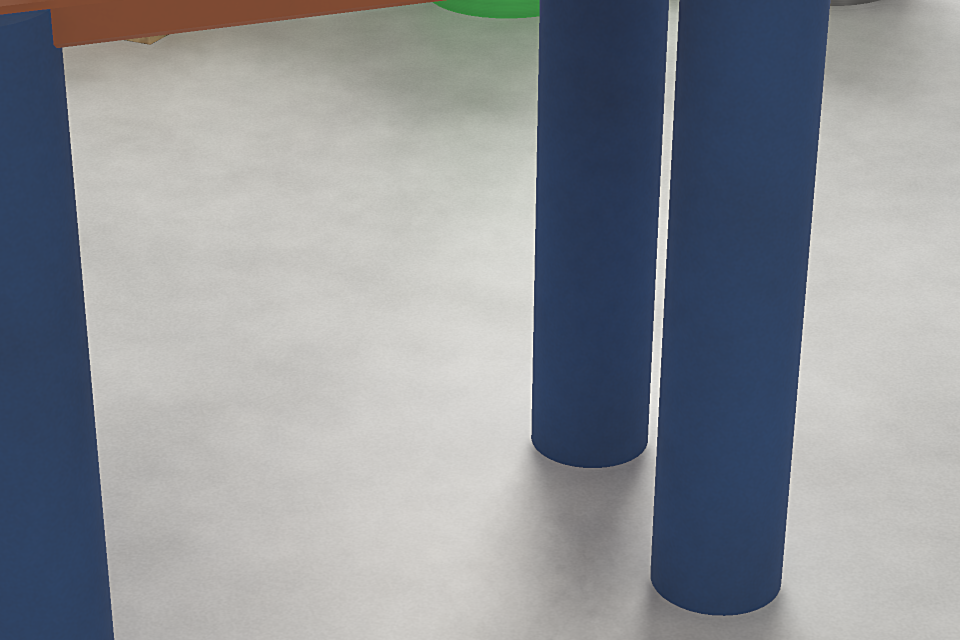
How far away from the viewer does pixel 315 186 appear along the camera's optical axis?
64.0cm

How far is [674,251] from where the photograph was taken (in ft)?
1.352

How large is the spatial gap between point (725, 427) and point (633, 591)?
1.91 inches

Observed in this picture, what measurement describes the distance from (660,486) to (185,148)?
278 millimetres

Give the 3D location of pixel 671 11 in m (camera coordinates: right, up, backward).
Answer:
(0.072, 0.115, -0.789)

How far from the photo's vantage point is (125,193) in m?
0.635

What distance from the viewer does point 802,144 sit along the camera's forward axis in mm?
396

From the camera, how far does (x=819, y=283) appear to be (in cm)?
58.2

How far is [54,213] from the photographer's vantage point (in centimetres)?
34.7

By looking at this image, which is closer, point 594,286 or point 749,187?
point 749,187

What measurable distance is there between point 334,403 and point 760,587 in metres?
0.129

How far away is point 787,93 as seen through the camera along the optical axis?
0.389 metres

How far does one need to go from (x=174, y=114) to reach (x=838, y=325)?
24.6cm

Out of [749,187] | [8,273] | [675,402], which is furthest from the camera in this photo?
[675,402]

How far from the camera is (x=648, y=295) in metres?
0.480

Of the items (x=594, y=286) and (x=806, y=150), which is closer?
(x=806, y=150)

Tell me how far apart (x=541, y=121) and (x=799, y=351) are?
82mm

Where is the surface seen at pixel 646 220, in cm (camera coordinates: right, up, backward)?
(3.7, 2.2, -47.0)

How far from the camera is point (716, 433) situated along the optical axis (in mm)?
421

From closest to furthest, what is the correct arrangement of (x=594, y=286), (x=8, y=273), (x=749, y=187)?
(x=8, y=273), (x=749, y=187), (x=594, y=286)

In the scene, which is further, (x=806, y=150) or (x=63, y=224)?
(x=806, y=150)

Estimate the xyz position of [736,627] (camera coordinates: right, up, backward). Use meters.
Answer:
(0.053, -0.064, -0.436)

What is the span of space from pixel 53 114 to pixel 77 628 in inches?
3.83
